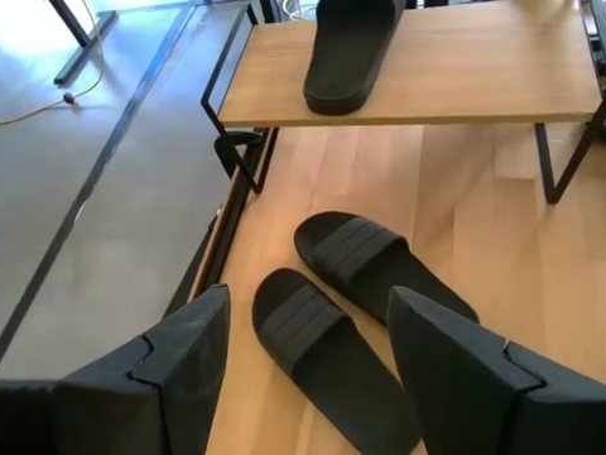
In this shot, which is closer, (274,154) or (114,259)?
(274,154)

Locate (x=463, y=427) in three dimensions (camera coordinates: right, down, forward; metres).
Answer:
(0.027, 0.034, 0.072)

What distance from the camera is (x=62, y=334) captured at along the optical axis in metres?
1.525

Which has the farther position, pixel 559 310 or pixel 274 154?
pixel 274 154

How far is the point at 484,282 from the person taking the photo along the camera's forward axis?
487 millimetres

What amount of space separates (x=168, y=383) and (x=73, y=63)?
3058 millimetres

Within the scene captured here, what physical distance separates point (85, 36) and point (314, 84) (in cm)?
282.1

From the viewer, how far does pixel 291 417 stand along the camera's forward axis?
441 mm

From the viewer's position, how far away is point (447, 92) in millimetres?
460

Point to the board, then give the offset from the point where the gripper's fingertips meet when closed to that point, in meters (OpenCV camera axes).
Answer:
[470,76], offset (0.181, -0.186, 0.355)

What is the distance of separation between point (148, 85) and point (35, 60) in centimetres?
110.5

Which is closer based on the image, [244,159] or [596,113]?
[596,113]

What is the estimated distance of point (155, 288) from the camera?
5.133ft

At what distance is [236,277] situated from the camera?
54.5cm

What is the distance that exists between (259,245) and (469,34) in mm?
367

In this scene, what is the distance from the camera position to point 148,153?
1.995 metres

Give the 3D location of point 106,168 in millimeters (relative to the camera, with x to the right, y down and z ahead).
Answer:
(-995, -297, 1991)

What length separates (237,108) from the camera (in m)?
0.514
